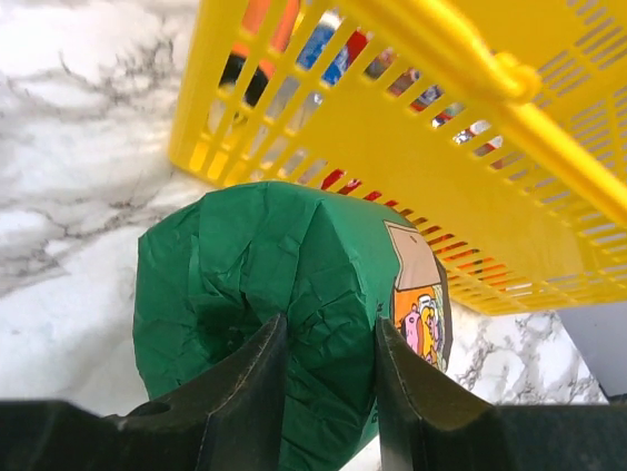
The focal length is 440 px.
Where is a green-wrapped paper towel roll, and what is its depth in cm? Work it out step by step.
Pixel: (257, 251)
Opposite edges: (182, 209), (375, 409)
Size in the image = √((375 - 182)² + (409 - 209)²) = 278 px
Actual size ≈ 9.3 cm
Depth = focal length · actual size / size in the image = 440 · 9.3 / 278 = 14.7 cm
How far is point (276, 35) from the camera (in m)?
0.219
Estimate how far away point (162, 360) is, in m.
0.157
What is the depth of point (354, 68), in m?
0.215
